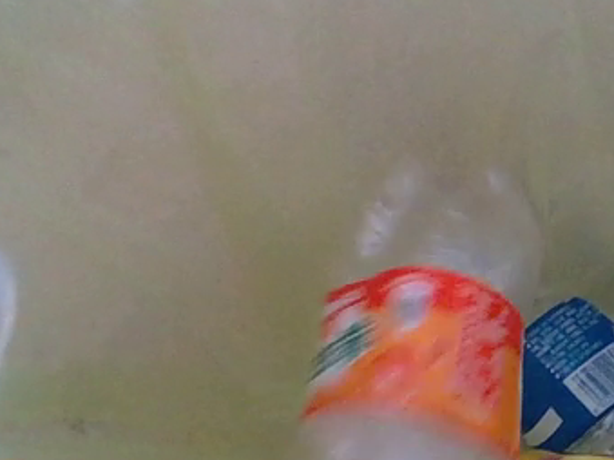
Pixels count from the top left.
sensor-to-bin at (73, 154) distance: 14.9 centimetres
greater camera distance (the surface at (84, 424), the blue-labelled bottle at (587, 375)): the blue-labelled bottle at (587, 375)
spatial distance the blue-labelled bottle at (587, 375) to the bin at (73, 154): 23.6 centimetres
